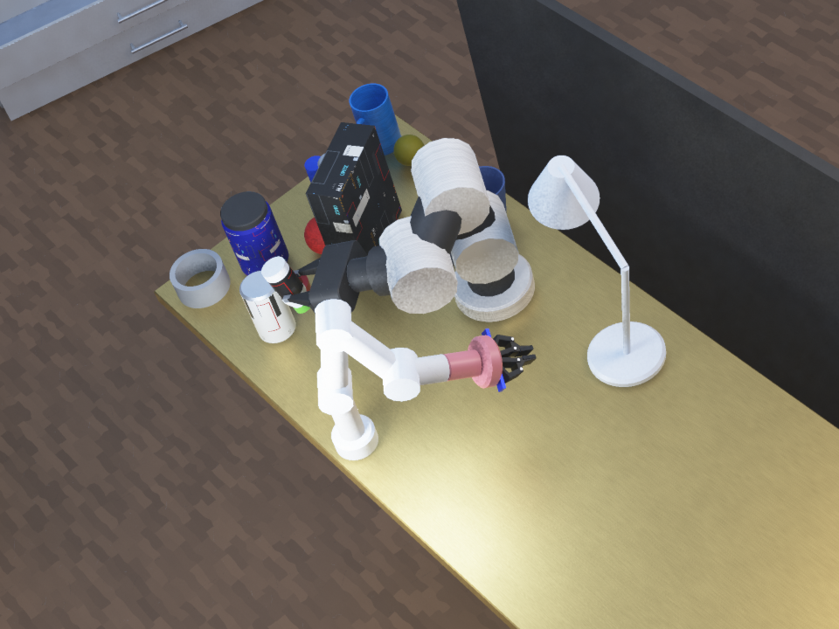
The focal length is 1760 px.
How far is the mug at (x=376, y=113) from where the picture was taken, in m? Answer: 3.14m
Are the camera and the surface at (x=626, y=317) separated by more than 1.4m? Answer: yes
What's the distance to the can at (x=266, y=309) from the camera position, in m? Answer: 2.92m
Q: distance between the can at (x=266, y=309) and the ball at (x=407, y=148), in m? Answer: 0.43m
Give me the depth of the ball at (x=407, y=148). [m] Answer: 3.15m
which one closer to camera, the jar at (x=252, y=231) or the surface at (x=379, y=59)? Answer: the jar at (x=252, y=231)
